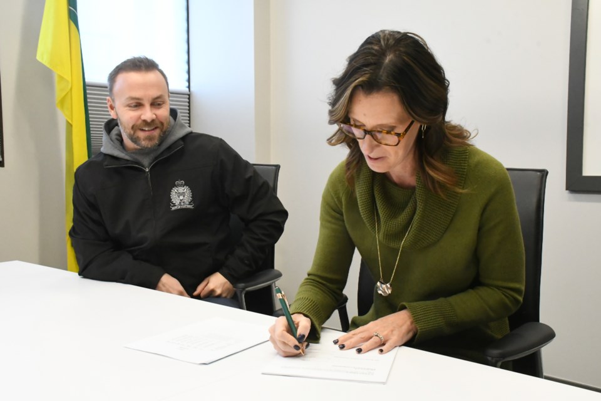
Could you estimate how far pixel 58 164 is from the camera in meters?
2.82

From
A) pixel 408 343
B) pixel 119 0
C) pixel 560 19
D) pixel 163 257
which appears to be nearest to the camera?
pixel 408 343

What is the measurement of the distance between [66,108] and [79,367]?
1882mm

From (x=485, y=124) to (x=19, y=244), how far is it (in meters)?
2.35

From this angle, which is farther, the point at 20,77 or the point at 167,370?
the point at 20,77

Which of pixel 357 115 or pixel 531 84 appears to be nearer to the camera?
pixel 357 115

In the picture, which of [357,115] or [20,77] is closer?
[357,115]

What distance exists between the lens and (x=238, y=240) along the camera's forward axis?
2.24 m

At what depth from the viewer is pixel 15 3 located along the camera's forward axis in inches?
104

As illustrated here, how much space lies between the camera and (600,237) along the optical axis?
2.41m

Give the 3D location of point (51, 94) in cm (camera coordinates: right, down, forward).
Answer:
(-125, -53, 278)

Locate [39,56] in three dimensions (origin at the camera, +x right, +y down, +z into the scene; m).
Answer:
(-1.20, -0.66, 2.56)

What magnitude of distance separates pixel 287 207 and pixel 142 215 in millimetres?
1594

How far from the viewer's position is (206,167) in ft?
7.04

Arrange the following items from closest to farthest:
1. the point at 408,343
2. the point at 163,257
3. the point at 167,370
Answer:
the point at 167,370
the point at 408,343
the point at 163,257

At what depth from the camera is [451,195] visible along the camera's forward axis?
54.1 inches

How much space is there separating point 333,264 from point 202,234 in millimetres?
768

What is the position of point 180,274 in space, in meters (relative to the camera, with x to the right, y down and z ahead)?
(-0.45, 0.27, 2.06)

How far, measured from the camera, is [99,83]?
308 cm

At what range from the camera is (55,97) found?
2.79m

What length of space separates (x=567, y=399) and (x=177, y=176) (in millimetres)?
1553

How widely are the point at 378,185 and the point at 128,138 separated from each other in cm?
114

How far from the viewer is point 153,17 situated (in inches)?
138
